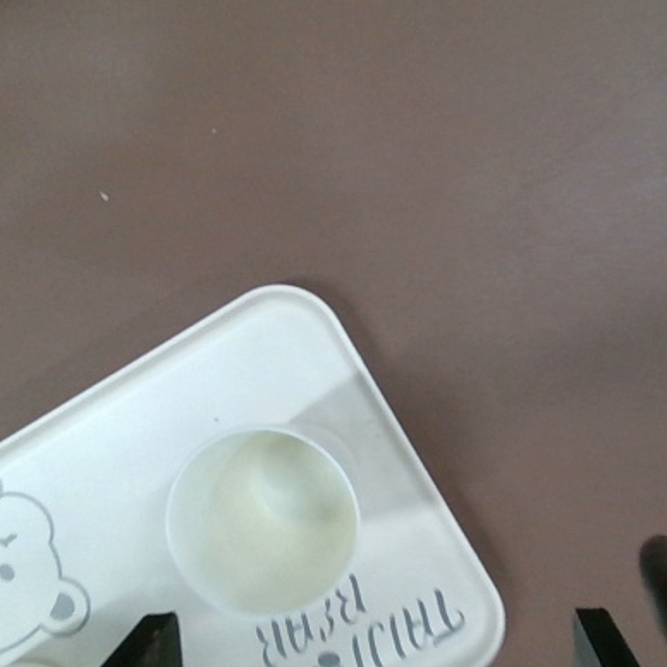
Question: How far should you strafe to line up with the white cup @ (x=262, y=502)? Report lengths in centimeters.
Answer: left: 6.8 cm

Question: How far into the scene is the white cup @ (x=262, y=502), counting from the camera? Report lengths in centimeters.
Answer: 34.0 cm

